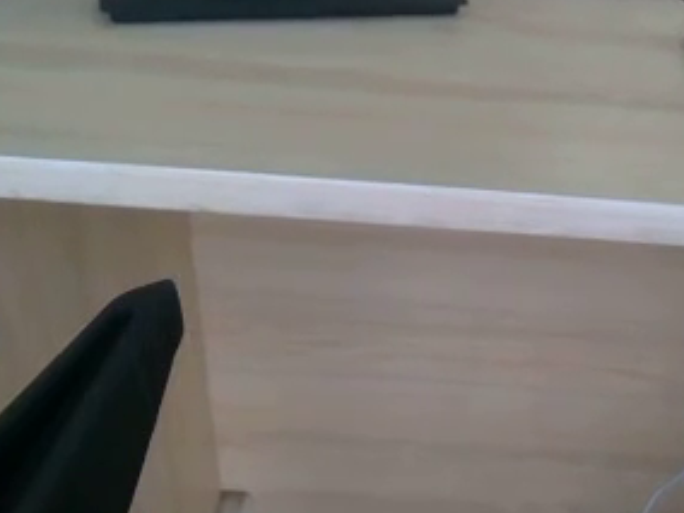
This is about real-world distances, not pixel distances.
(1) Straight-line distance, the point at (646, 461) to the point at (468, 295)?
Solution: roughly 361 millimetres
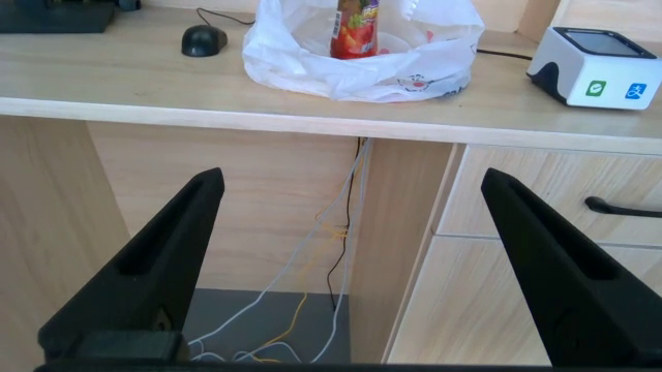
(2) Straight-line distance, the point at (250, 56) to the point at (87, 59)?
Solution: roughly 289 millimetres
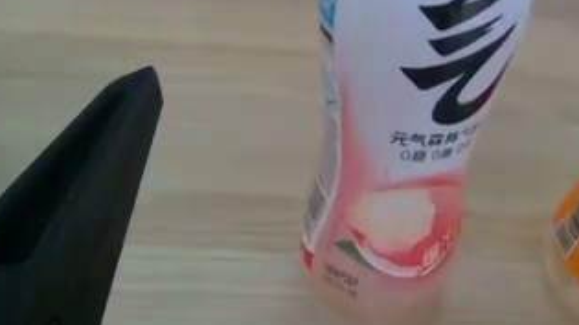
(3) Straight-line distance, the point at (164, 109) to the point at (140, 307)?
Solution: roughly 137 millimetres
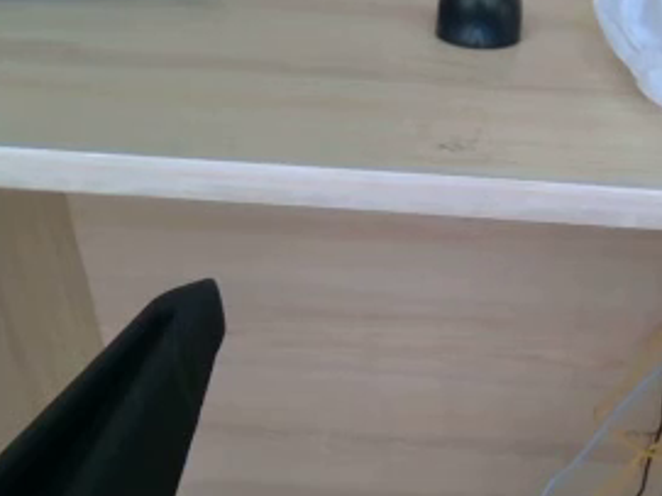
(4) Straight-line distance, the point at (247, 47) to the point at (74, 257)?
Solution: roughly 521 millimetres
